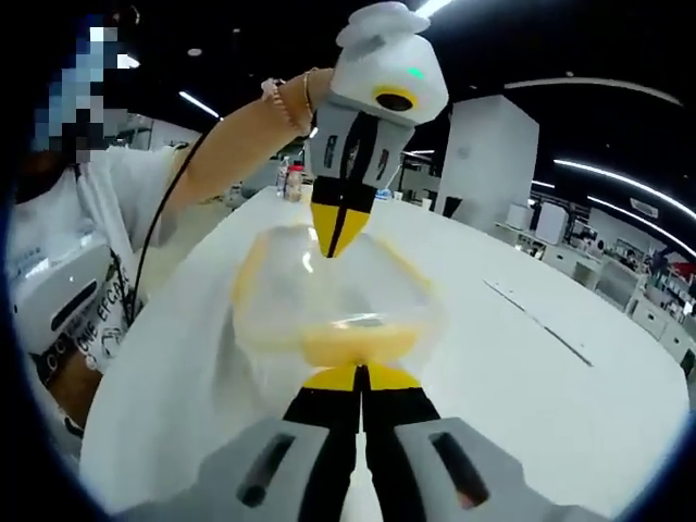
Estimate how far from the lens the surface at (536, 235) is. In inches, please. 74.6 inches or so.
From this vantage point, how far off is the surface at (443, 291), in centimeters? The depth is 35.4 centimeters.
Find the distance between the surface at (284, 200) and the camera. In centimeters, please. About 97.6 centimeters from the camera.
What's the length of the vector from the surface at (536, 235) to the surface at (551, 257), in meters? Looks like 0.327 meters.
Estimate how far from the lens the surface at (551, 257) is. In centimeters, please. Estimated at 166.7 centimeters.
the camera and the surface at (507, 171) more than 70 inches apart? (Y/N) Y
